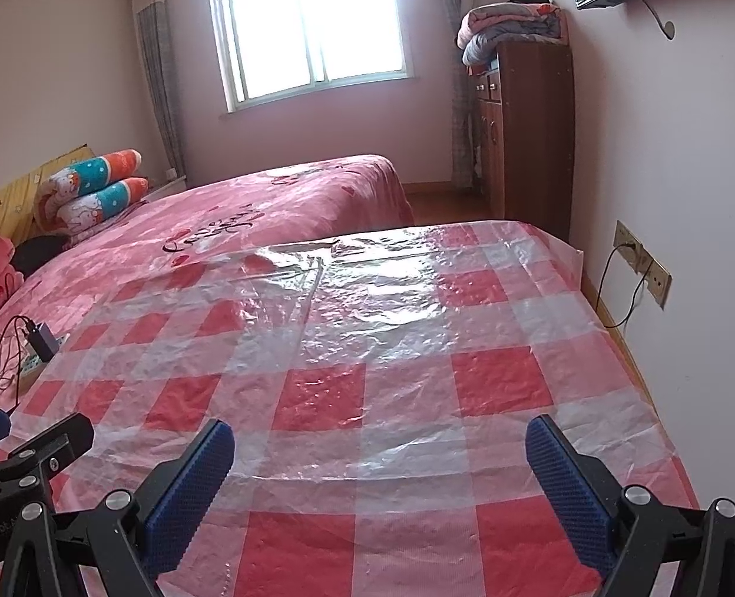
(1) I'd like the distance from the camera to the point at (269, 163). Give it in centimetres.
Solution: roughly 260.5 cm
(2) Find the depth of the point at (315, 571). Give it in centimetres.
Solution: roughly 12.8 cm
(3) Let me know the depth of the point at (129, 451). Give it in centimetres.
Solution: roughly 20.1 cm
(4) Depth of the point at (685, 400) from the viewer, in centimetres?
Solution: roughly 53.8 cm
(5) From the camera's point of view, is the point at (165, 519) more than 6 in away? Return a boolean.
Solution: false
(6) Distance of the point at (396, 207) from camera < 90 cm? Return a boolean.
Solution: false
